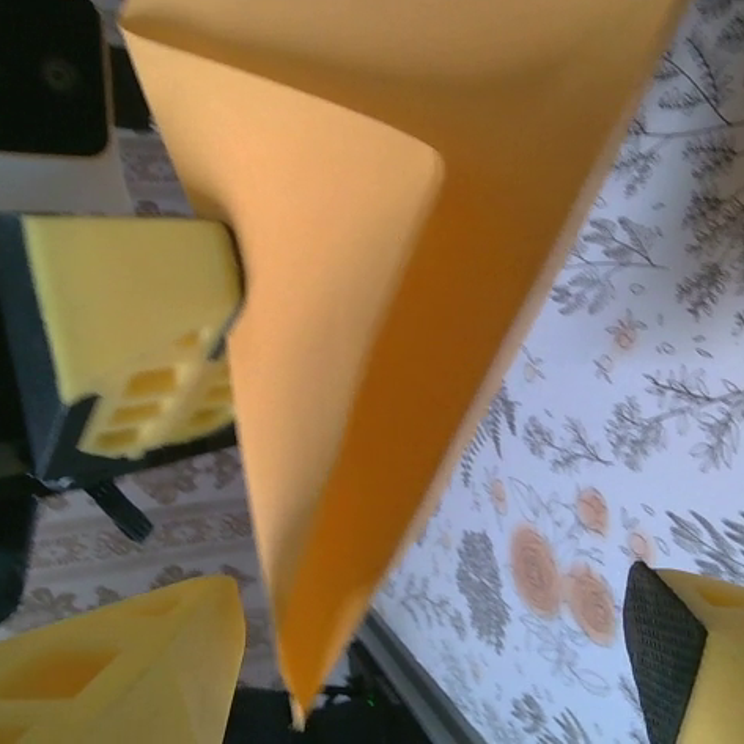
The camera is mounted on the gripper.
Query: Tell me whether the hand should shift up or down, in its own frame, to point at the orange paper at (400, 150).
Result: up
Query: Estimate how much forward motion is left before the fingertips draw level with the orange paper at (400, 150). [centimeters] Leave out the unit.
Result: 1.1
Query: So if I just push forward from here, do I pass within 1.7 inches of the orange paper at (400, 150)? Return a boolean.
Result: False
